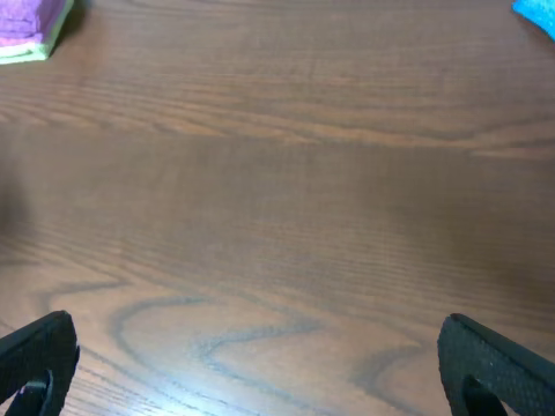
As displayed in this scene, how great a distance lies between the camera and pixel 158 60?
0.493 metres

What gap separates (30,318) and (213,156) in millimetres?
260

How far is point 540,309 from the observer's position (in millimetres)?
299

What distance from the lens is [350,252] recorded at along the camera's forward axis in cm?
34.4

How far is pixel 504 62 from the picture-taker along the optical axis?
391 millimetres

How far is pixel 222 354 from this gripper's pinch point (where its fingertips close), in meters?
0.256

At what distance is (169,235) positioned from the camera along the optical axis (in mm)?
386

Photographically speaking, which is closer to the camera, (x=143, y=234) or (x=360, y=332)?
(x=360, y=332)

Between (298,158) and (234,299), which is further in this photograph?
(298,158)

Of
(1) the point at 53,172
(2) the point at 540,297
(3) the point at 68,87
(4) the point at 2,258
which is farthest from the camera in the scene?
(3) the point at 68,87

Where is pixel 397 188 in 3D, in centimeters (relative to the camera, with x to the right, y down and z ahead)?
(11.2, -1.8, 35.9)

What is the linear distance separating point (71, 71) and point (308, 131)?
0.370m

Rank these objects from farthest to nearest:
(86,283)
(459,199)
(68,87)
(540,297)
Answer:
(68,87) → (86,283) → (459,199) → (540,297)

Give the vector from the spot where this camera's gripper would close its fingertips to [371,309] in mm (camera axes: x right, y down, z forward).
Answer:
(85, 51, 227)

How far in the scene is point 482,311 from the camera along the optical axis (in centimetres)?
30.6

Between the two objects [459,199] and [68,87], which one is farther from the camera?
[68,87]

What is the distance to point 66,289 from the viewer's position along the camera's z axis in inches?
15.08

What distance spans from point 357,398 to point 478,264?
0.147 meters

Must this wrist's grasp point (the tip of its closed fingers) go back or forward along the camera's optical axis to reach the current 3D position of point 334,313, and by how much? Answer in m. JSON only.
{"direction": "forward", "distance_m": 0.230}

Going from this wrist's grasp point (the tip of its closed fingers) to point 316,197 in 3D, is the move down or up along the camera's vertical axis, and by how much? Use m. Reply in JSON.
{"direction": "up", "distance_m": 0.045}

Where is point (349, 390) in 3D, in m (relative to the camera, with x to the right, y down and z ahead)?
(0.057, 0.144, 0.300)

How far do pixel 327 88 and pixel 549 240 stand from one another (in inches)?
9.94

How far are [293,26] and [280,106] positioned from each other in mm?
125

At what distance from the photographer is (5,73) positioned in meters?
0.551

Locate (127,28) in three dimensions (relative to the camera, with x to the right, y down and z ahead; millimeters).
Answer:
(-220, -264, 533)

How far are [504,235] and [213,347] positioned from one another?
0.268m

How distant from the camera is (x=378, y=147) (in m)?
0.380
